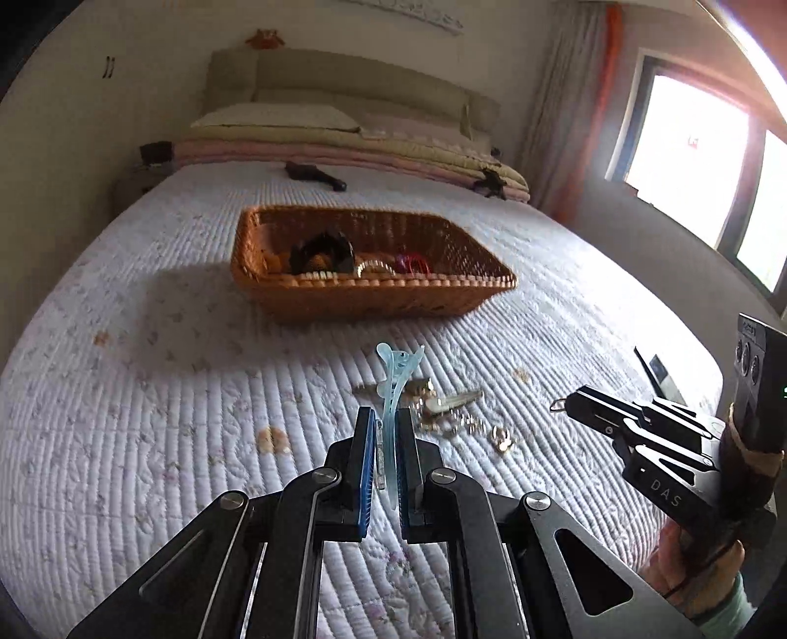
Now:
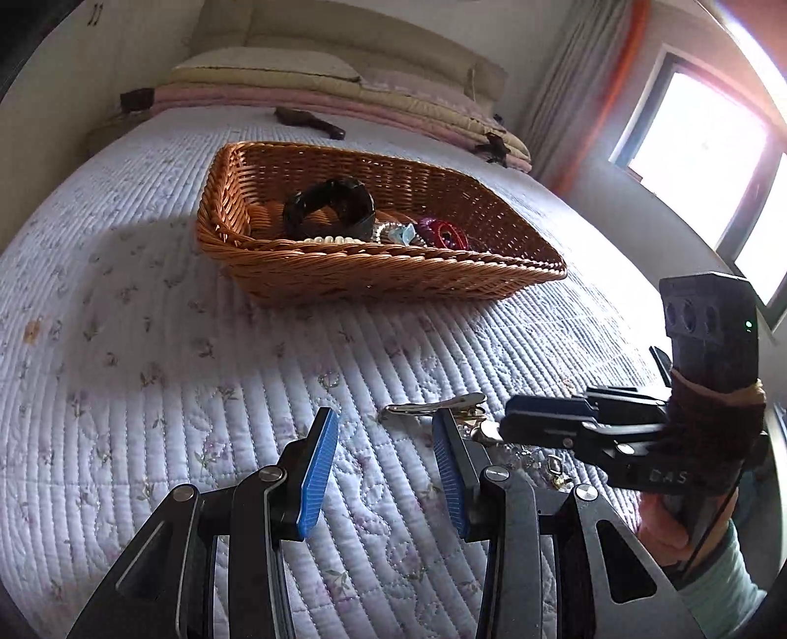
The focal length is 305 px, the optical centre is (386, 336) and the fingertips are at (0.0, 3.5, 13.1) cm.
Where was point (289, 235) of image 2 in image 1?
[295, 273]
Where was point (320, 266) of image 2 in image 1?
[316, 294]
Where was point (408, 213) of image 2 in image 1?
[389, 251]
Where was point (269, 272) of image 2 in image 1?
[281, 299]
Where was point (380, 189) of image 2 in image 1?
[367, 235]
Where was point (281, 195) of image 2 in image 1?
[288, 246]
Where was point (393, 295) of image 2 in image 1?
[371, 313]
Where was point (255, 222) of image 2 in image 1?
[270, 266]
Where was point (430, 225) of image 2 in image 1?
[403, 260]
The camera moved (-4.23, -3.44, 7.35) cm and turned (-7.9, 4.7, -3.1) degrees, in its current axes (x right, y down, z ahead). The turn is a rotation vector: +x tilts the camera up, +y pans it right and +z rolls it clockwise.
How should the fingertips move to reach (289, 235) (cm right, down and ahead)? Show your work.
In image 1: (295, 273)
Lens distortion: small
With the camera's turn undone = (295, 273) rotated by (7.9, -4.7, 3.1) degrees = (268, 219)
Parallax in x = 268 − 289 = -21 px
Pixels from centre = 268 − 386 = -118 px
Depth = (focal length × move right − pixels from centre × move ahead) ÷ parallax = (305 × (-4.23) − (-118) × 7.35) ÷ (-21) = (-1290.15 − (-867.3)) ÷ (-21) = -422.85 ÷ (-21) = 20.1 cm
Right of the camera ≈ -6.9 cm
Down from the camera ≈ -7.2 cm
From the fingertips = (right, down, depth) − fingertips = (-6.9, -7.2, 20.1) − (0.0, 3.5, 13.1) = (-6.9, -10.7, 7.0) cm
Would closing now pinch that exact spot? no
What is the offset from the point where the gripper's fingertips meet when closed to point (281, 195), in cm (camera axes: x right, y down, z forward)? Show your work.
In image 1: (288, 246)
Lens distortion: too large to triangulate
Estimated depth ≈ 25.4 cm
Right of the camera ≈ -10.0 cm
Down from the camera ≈ -13.3 cm
From the fingertips = (right, down, depth) − fingertips = (-10.0, -13.3, 25.4) − (0.0, 3.5, 13.1) = (-10.0, -16.8, 12.3) cm
Would closing now pinch that exact spot? no
